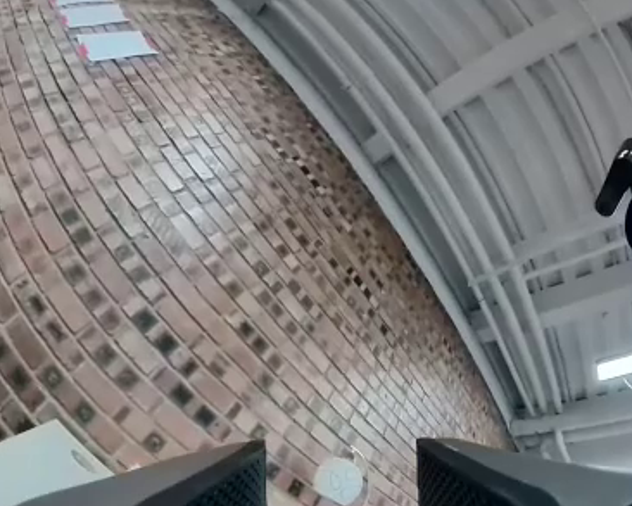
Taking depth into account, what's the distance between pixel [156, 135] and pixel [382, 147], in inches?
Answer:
52.9 inches
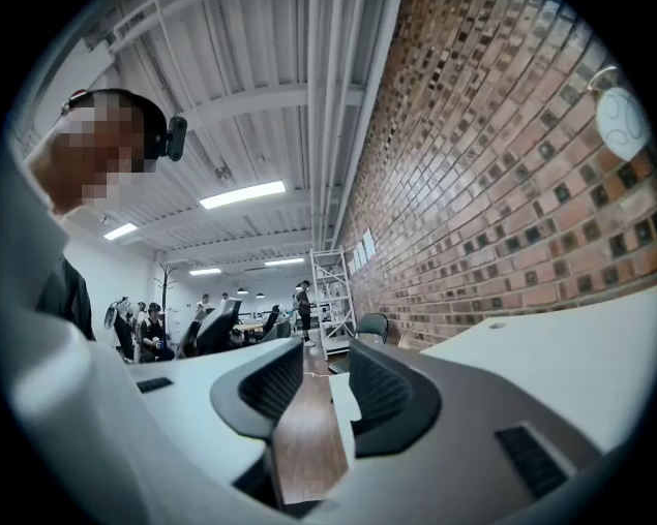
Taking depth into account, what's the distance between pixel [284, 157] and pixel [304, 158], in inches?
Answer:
12.1 inches
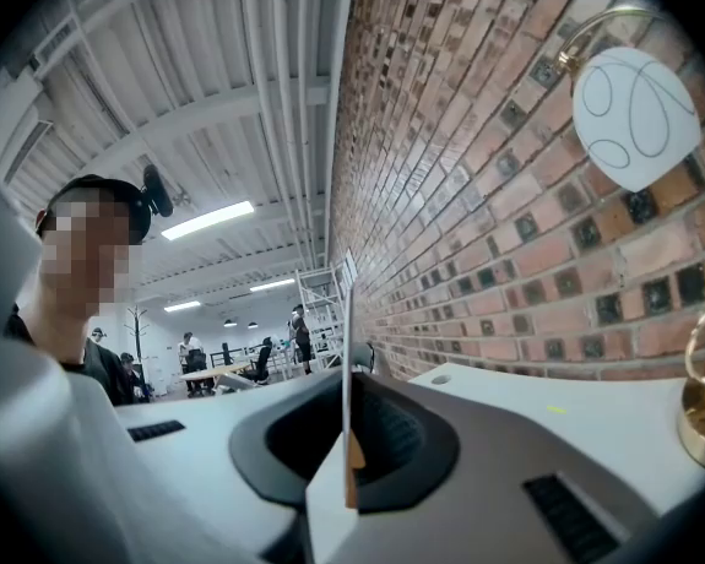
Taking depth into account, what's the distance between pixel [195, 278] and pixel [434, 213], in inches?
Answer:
197.8 inches
